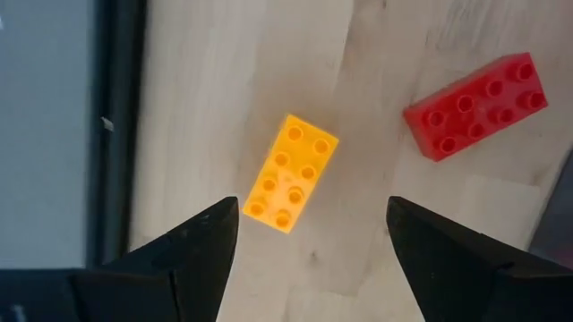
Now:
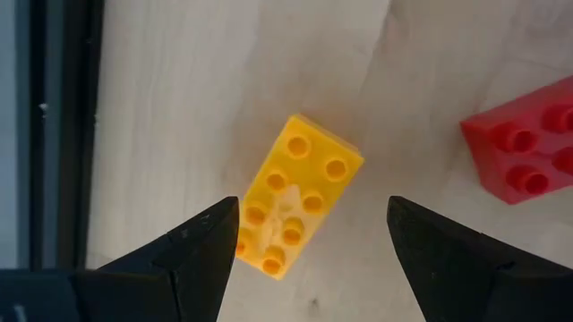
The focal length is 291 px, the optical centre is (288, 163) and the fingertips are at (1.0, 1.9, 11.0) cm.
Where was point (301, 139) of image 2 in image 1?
[296, 129]
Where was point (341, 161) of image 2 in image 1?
[324, 141]
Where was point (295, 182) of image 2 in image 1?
[294, 159]
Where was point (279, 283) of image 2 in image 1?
[288, 237]
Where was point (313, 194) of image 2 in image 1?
[307, 166]
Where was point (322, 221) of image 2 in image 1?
[315, 185]
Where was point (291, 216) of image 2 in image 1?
[293, 185]
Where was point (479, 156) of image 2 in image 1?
[415, 132]
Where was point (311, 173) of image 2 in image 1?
[304, 151]
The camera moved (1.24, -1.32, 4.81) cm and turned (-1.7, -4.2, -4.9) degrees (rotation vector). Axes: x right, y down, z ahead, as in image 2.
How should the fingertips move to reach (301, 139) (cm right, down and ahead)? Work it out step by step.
Match in image 1: (296, 129)
Lens distortion: small
Without the rotation = (296, 129) rotated by (1.7, 4.2, 4.9) degrees = (321, 122)
Parallax in x = 321 - 301 = 20 px
Pixels from centre = 321 - 288 = 33 px
Depth = (focal length * move right - pixels from centre * move ahead) / parallax = (291 * 1.24 - 33 * 4.81) / 20 = (360.84 - 158.73) / 20 = 202.11 / 20 = 10.1 cm
Right of the camera = (x - centre x) * depth / focal length = (301 - 288) * 10.1 / 291 = 0.5 cm
Down from the camera = (y - centre y) * depth / focal length = (139 - 163) * 10.1 / 291 = -0.8 cm
From the fingertips = (right, down, depth) - fingertips = (0.5, -0.8, 10.1) - (1.0, 1.9, 11.0) = (-0.5, -2.7, -0.9) cm
Would the fingertips close on that exact spot? no
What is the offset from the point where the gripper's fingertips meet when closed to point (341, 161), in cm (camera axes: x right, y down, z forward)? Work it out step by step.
Match in image 1: (324, 141)
Lens distortion: small
Without the rotation = (324, 141) rotated by (1.7, 4.2, 4.9) degrees = (348, 136)
Parallax in y = 136 - 161 = -25 px
Pixels from centre = 136 - 163 = -27 px
Depth = (focal length * move down - pixels from centre * move ahead) / parallax = (291 * (-1.32) - (-27) * 4.81) / (-25) = (-384.12 - (-129.87)) / (-25) = -254.25 / (-25) = 10.2 cm
Right of the camera = (x - centre x) * depth / focal length = (341 - 288) * 10.2 / 291 = 1.9 cm
Down from the camera = (y - centre y) * depth / focal length = (161 - 163) * 10.2 / 291 = -0.1 cm
From the fingertips = (right, down, depth) - fingertips = (1.9, -0.1, 10.2) - (1.0, 1.9, 11.0) = (0.9, -2.0, -0.8) cm
Would the fingertips close on that exact spot? no
